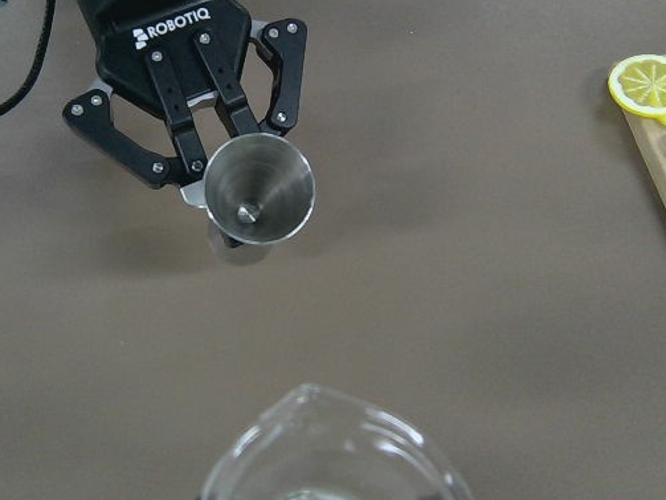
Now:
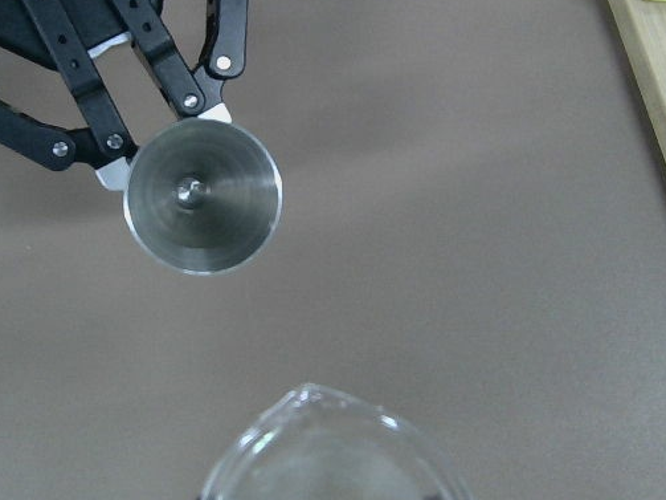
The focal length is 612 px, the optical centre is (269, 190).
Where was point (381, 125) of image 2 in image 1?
[439, 254]
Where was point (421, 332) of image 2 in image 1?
[474, 448]
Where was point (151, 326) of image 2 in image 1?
[222, 420]
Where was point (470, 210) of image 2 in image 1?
[521, 335]
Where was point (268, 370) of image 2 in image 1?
[326, 472]
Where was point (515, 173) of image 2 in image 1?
[563, 304]
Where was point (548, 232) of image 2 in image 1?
[596, 362]
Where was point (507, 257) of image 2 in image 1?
[557, 383]
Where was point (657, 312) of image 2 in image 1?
out of view
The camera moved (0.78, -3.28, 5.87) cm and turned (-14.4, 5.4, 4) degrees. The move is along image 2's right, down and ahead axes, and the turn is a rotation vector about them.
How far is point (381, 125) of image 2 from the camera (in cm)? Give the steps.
Same point in image 1: (439, 254)
Lens distortion: small
With the camera's turn undone = (439, 254) rotated by (14.4, -5.4, -4) degrees = (378, 90)
Disparity in y = 90 − 125 = -35 px
Pixels from centre = 90 − 190 = -100 px
Depth = (focal length × move down − pixels from centre × move ahead) / disparity = (612 × (-3.28) − (-100) × 5.87) / (-35) = (-2007.36 − (-587)) / (-35) = -1420.36 / (-35) = 40.6 cm
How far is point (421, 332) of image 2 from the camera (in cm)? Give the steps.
Same point in image 1: (474, 448)
Lens distortion: small
With the camera's turn undone = (474, 448) rotated by (14.4, -5.4, -4) degrees = (411, 265)
Disparity in y = 265 − 332 = -67 px
Pixels from centre = 265 − 190 = 75 px
Depth = (focal length × move down − pixels from centre × move ahead) / disparity = (612 × (-3.28) − 75 × 5.87) / (-67) = (-2007.36 − 440.25) / (-67) = -2447.61 / (-67) = 36.5 cm
